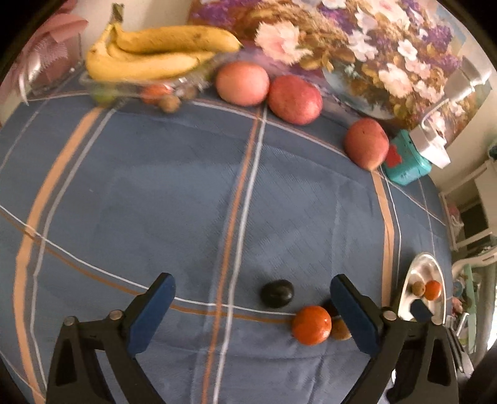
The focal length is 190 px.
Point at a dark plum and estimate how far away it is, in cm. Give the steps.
Location: (277, 294)
Edges: (259, 297), (294, 291)
Size in the image = sqrt((294 - 259)^2 + (297 - 291)^2) = 36 px
Real size ≈ 2.7 cm
Depth = focal length * real size / size in the image = 190 * 2.7 / 36 = 14.2 cm
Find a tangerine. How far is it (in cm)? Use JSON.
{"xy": [311, 325], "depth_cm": 12.7}
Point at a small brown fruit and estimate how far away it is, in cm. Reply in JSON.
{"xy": [340, 329], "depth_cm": 14.3}
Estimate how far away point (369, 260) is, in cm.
19.4
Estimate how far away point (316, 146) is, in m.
0.234
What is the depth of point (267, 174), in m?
0.192
